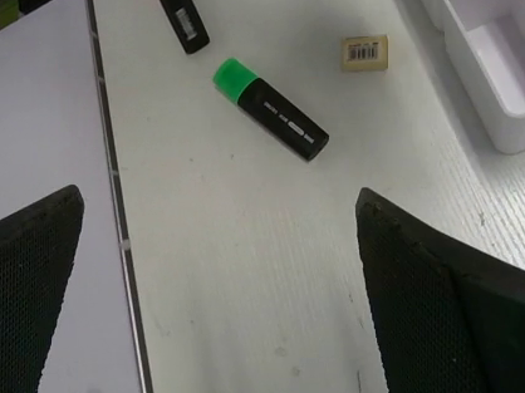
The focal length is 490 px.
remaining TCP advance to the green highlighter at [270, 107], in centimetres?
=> About 16.9 centimetres.
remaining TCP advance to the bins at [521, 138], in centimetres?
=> About 9.6 centimetres.
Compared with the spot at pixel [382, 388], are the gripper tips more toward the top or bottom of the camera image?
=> The gripper tips are nearer the top of the camera image than the spot at pixel [382, 388].
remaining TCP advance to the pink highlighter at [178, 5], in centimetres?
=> About 28.2 centimetres.
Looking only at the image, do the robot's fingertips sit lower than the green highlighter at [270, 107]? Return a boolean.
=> True.
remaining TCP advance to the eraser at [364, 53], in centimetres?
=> About 19.0 centimetres.
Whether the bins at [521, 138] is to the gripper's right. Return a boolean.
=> True
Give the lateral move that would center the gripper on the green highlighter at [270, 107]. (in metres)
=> Probably 0.028 metres to the right.
